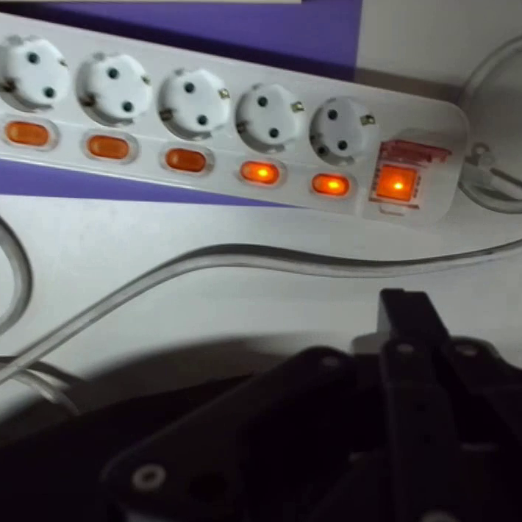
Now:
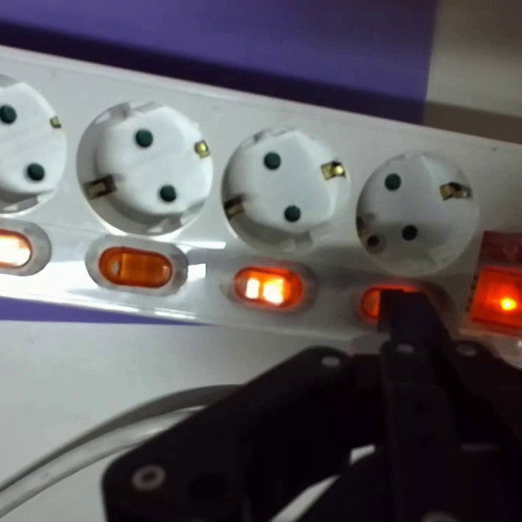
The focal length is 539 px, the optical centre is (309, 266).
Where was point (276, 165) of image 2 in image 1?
[264, 104]
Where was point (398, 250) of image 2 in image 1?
[335, 154]
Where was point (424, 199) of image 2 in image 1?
[351, 125]
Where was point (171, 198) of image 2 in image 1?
[204, 122]
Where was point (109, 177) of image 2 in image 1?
[169, 110]
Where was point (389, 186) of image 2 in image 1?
[330, 117]
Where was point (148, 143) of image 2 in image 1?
[191, 90]
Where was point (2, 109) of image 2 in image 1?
[110, 70]
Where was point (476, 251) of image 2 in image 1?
[377, 153]
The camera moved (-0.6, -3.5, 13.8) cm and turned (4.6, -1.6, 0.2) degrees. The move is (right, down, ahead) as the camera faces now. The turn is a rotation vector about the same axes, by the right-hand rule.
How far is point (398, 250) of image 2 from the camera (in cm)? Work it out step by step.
Match in image 1: (335, 154)
Lens distortion: small
Without the rotation = (335, 154) rotated by (-4.6, 1.6, -0.2) degrees = (349, 198)
Disparity in y = 198 − 250 = -52 px
Pixels from centre = 198 − 266 = -68 px
Depth = (focal length × move down − pixels from centre × move ahead) ÷ disparity = (539 × (-3.5) − (-68) × 13.8) ÷ (-52) = (-1886.5 − (-938.4)) ÷ (-52) = -948.1 ÷ (-52) = 18.2 cm
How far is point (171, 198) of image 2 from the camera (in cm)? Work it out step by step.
Match in image 1: (204, 122)
Lens distortion: small
Without the rotation = (204, 122) rotated by (-4.6, 1.6, -0.2) degrees = (221, 168)
Disparity in x = 221 − 171 = 50 px
Pixels from centre = 221 − 309 = -88 px
Depth = (focal length × move right − pixels from centre × move ahead) ÷ disparity = (539 × (-0.6) − (-88) × 13.8) ÷ 50 = (-323.4 − (-1214.4)) ÷ 50 = 891 ÷ 50 = 17.8 cm
